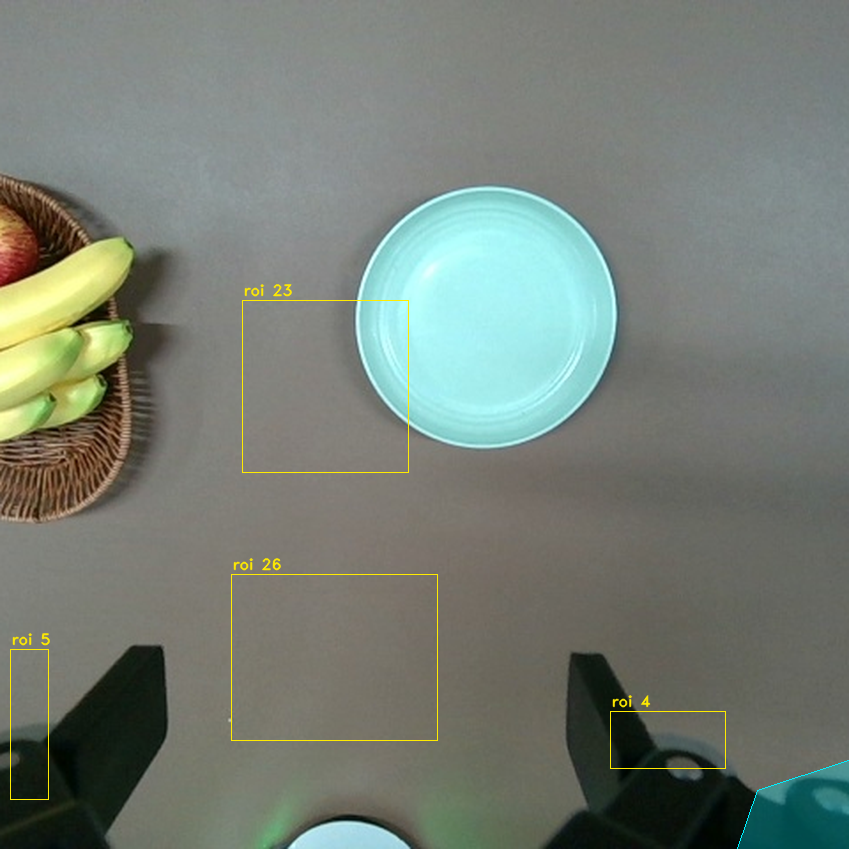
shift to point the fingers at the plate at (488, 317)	right by 0.072 m / up by 0.120 m
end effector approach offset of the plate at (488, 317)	0.396 m
